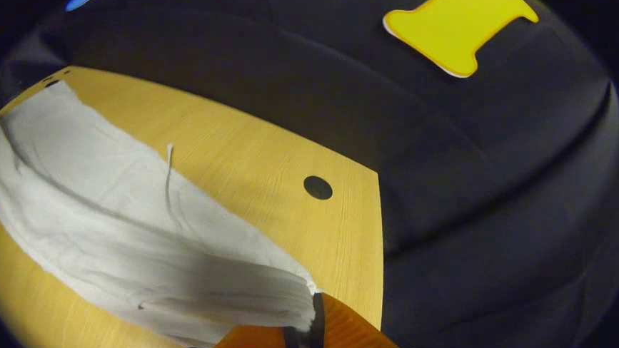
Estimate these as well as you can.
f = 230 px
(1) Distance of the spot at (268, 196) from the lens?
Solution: 450 millimetres, roughly.
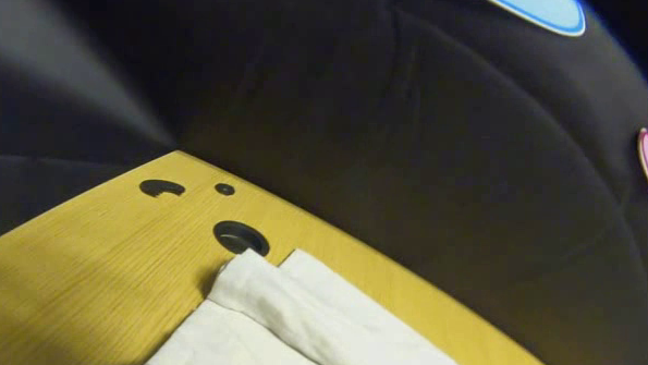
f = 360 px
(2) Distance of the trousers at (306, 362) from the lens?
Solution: 214 millimetres, roughly.
